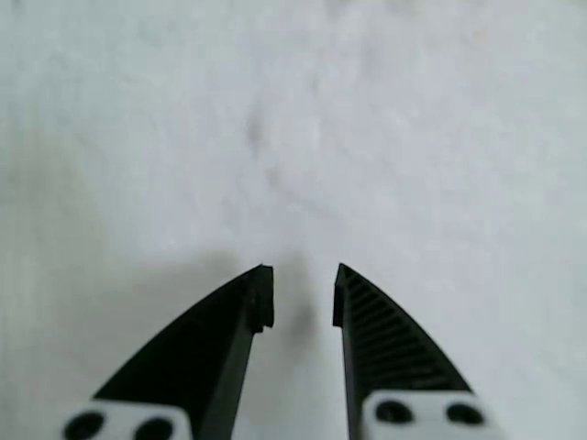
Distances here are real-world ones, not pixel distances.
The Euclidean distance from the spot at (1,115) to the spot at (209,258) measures four inches.
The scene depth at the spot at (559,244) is five inches.
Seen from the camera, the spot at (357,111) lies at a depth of six inches.
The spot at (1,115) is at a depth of six inches.
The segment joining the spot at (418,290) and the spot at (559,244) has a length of two inches.
